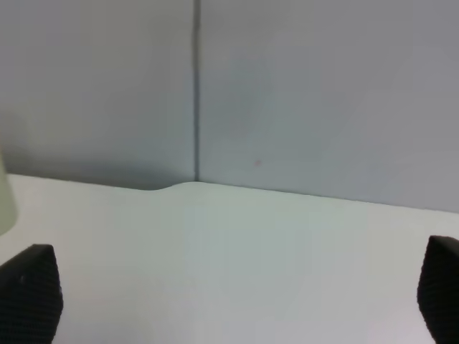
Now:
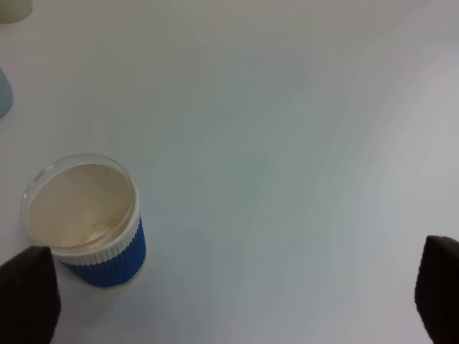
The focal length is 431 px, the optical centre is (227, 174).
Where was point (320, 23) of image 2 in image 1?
[362, 269]
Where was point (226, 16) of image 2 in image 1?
[246, 250]
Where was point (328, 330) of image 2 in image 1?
out of view
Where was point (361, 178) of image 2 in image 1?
out of view
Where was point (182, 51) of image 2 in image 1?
[188, 307]
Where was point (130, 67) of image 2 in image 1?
[119, 331]
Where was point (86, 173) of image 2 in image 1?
out of view
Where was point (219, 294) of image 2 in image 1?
out of view
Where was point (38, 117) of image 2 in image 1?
out of view
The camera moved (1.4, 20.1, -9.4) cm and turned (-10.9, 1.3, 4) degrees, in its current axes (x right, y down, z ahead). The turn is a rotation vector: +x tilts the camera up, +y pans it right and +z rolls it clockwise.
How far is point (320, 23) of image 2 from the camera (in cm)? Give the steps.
Same point in image 1: (362, 269)
Lens distortion: small
Corrected for the turn = (362, 269) rotated by (10.9, -1.3, -4) degrees = (352, 176)
Parallax in y = 176 - 23 = 153 px
Pixels from centre = 176 - 174 = 2 px
Depth = (focal length * move down - pixels from centre * move ahead) / parallax = (431 * 20.1 - 2 * (-9.4)) / 153 = (8663.1 - (-18.8)) / 153 = 8681.9 / 153 = 56.7 cm
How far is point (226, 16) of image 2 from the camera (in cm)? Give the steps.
Same point in image 1: (246, 250)
Lens distortion: small
Corrected for the turn = (246, 250) rotated by (10.9, -1.3, -4) degrees = (238, 166)
Parallax in y = 166 - 16 = 150 px
Pixels from centre = 166 - 174 = -8 px
Depth = (focal length * move down - pixels from centre * move ahead) / parallax = (431 * 20.1 - (-8) * (-9.4)) / 150 = (8663.1 - 75.2) / 150 = 8587.9 / 150 = 57.3 cm
